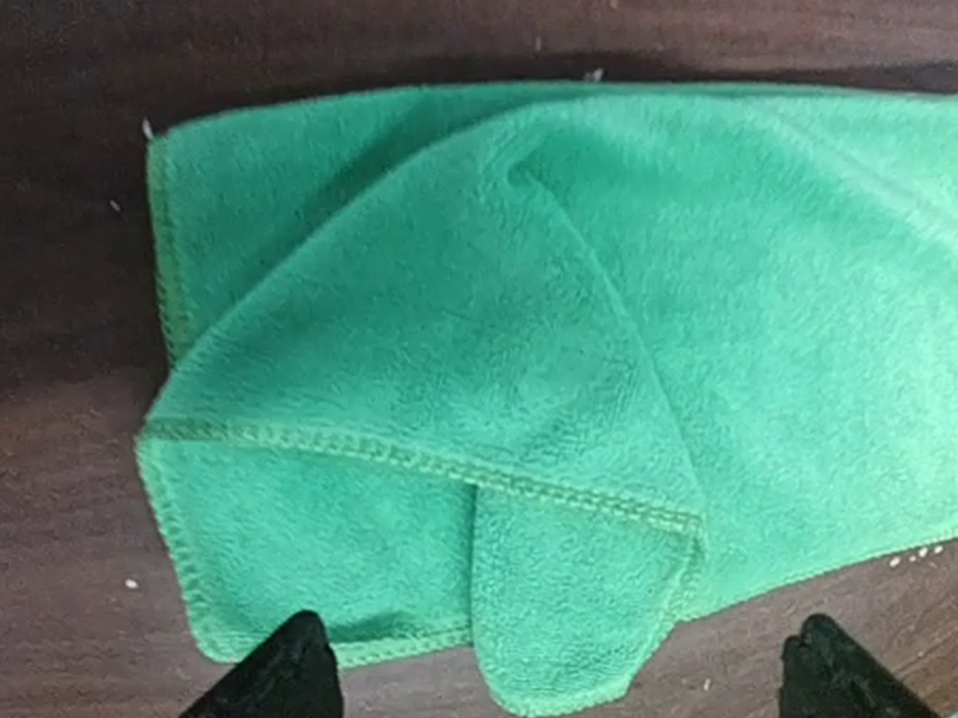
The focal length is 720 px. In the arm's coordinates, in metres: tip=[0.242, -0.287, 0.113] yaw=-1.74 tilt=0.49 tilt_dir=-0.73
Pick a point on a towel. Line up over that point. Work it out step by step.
Towel: at (557, 370)
Spot straight below the gripper: (470, 494)
Offset right in the image ≈ 0.020 m
Offset up in the image ≈ 0.032 m
Image right, in the arm's axes = (cos(yaw), sin(yaw)) = (cos(-1.74), sin(-1.74)) = (-0.168, -0.986)
Image up, in the arm's axes = (-sin(yaw), cos(yaw)) = (0.986, -0.168)
Move = offset right × image right + offset up × image up = 0.020 × (-0.168, -0.986) + 0.032 × (0.986, -0.168) = (0.028, -0.025) m
Goal = tip + move = (0.242, -0.287) + (0.028, -0.025) = (0.270, -0.312) m
Length of the move = √(0.028² + (-0.025)²) = 0.038 m
Lined up before the move (within 0.02 m)? 0.038 ≥ 0.02, so no
